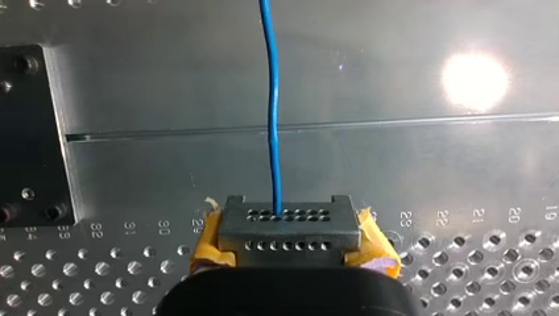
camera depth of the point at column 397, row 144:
21.6 centimetres
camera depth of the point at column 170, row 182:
22.7 centimetres
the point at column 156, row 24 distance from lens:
20.6 centimetres
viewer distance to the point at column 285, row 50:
20.7 centimetres
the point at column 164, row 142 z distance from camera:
22.1 centimetres
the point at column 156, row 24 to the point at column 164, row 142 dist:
6.2 centimetres
